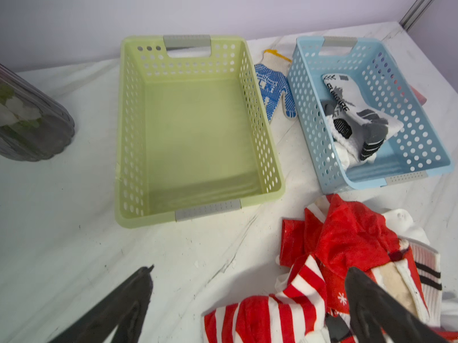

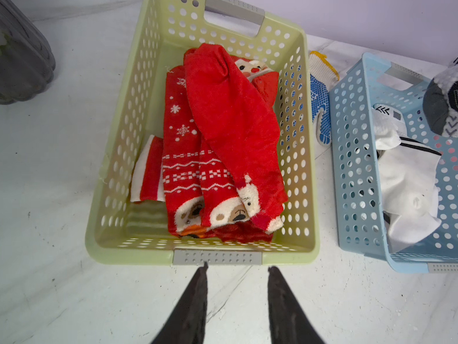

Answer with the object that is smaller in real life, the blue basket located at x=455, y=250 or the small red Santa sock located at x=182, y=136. The small red Santa sock
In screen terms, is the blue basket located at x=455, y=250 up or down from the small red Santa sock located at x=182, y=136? Down
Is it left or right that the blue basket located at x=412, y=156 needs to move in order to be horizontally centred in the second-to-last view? Left
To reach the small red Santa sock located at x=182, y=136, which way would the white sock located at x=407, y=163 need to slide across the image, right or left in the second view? Left
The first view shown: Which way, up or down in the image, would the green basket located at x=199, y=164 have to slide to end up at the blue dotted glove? Up
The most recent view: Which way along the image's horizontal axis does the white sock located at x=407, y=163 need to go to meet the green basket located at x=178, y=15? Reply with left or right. Left
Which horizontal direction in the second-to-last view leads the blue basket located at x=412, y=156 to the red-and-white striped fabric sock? Left
